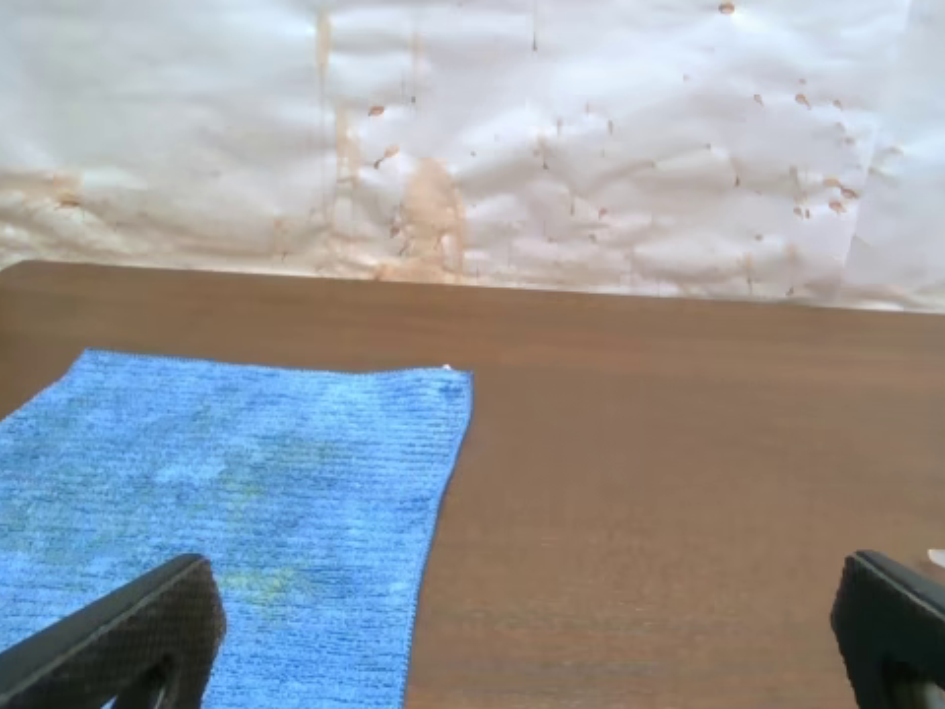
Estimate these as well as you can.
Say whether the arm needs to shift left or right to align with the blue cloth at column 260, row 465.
Left
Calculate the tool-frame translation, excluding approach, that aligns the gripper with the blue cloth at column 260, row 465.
Left by 17 cm, down by 15 cm
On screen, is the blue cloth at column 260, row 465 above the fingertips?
Yes
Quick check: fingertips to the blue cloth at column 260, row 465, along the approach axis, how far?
Approx. 23 cm
